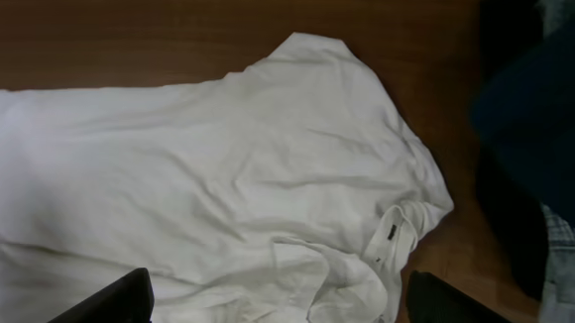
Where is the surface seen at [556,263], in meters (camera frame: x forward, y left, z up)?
(0.229, -0.194, -0.073)

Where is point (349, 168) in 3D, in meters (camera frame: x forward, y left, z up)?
(0.320, -0.061, -0.007)

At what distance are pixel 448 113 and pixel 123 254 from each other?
1.214ft

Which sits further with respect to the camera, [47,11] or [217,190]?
[47,11]

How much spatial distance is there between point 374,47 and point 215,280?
293mm

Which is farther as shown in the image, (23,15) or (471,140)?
(23,15)

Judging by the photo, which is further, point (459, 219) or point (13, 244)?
point (13, 244)

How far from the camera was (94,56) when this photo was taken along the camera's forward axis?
1.352ft

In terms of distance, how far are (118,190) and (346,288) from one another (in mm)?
272

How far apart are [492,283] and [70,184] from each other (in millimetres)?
457

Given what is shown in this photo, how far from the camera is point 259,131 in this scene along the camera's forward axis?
13.64 inches

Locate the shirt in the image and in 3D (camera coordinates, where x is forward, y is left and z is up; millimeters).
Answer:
(220, 178), at (345, 72, -19)

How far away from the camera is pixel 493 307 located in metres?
0.273

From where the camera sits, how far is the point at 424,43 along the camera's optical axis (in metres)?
0.330

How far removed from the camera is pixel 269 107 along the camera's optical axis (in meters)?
0.349

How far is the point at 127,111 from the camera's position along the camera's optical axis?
38.5 cm

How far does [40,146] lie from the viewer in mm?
401

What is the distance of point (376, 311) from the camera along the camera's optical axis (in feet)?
0.927
